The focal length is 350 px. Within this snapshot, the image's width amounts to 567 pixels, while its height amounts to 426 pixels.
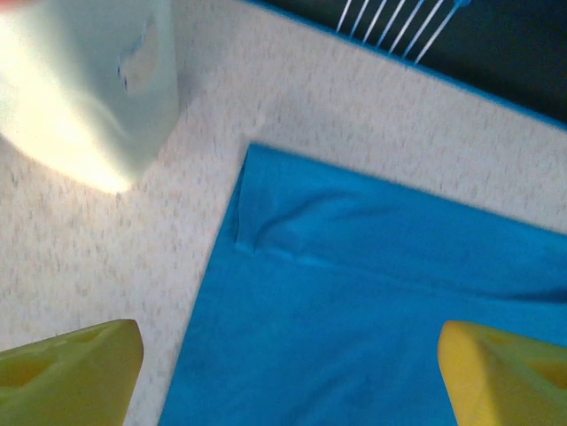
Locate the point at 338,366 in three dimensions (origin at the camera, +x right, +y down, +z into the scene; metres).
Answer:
(0.048, 0.133, 0.297)

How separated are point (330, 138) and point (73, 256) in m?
0.268

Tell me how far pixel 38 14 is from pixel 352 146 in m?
0.295

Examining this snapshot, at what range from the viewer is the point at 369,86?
1.337ft

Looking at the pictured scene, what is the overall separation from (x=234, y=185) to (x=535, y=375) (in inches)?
11.49

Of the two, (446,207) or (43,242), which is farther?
(446,207)

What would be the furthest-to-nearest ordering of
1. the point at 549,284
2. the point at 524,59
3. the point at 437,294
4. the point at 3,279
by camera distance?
1. the point at 524,59
2. the point at 549,284
3. the point at 437,294
4. the point at 3,279

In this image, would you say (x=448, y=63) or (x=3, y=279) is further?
(x=448, y=63)

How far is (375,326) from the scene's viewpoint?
315 millimetres

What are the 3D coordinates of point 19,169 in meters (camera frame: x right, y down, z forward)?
(-0.232, -0.037, 0.299)

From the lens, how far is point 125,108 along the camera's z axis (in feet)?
0.758

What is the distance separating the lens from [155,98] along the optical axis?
27.1 cm

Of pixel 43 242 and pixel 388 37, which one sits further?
pixel 388 37

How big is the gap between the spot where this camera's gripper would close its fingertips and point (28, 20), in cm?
15.5

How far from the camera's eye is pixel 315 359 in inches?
11.61

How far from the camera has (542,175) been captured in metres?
0.416

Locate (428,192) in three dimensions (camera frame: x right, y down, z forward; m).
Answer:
(0.158, -0.022, 0.375)

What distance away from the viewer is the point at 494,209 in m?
0.386

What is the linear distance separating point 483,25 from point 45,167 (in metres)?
0.476

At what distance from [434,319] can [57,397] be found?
331 millimetres

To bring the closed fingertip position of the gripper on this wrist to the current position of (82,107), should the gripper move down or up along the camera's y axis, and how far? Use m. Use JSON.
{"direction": "up", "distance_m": 0.093}

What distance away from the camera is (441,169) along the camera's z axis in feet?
1.275

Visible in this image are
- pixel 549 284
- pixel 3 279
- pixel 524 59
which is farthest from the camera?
pixel 524 59

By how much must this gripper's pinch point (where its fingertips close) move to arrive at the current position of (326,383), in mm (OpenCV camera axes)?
(35, 110, 197)

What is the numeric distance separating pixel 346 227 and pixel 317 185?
0.051 metres

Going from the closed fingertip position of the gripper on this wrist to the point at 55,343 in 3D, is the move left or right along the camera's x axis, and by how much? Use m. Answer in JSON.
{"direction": "left", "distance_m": 0.052}

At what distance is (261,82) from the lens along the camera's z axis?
378mm
